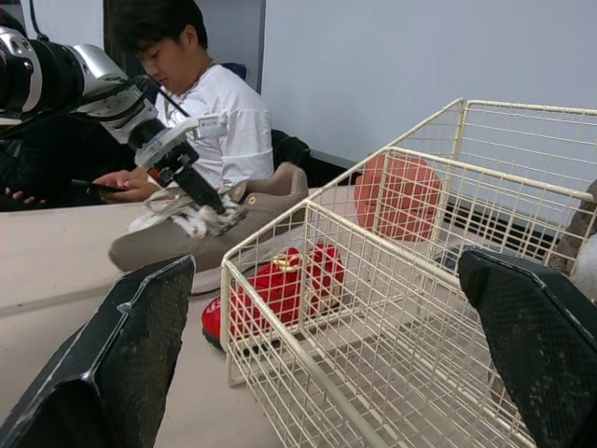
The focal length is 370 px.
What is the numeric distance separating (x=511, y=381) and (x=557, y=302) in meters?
0.02

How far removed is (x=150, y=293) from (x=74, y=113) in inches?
13.29

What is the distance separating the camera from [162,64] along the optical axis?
0.88 metres

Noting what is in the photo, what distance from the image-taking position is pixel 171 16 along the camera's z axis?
83.0 centimetres

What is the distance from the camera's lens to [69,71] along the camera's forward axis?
30.2 cm

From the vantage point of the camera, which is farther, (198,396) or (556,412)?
(198,396)

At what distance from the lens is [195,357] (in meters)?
0.30

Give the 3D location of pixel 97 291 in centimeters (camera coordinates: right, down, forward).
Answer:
(-20.9, 6.7, 37.8)

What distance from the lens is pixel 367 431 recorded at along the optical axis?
0.14 metres

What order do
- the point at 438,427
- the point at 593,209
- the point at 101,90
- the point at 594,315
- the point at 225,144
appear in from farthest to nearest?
1. the point at 225,144
2. the point at 101,90
3. the point at 438,427
4. the point at 593,209
5. the point at 594,315

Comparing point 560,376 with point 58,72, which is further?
point 58,72

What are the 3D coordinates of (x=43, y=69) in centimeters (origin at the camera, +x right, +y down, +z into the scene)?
(-19.8, -12.4, 28.1)

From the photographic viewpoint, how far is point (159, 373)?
75mm

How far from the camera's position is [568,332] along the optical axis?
6.2 cm

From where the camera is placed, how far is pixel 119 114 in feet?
1.19

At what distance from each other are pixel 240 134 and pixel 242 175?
3.90 inches

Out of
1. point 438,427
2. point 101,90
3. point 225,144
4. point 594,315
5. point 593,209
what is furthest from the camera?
point 225,144

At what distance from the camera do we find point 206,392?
0.27 meters

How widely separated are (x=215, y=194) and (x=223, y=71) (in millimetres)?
633

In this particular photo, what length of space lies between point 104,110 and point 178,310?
1.099 feet

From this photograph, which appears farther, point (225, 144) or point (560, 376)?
point (225, 144)

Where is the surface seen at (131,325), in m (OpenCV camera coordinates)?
(-0.029, 0.017, 0.065)

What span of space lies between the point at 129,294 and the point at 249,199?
14.35 inches
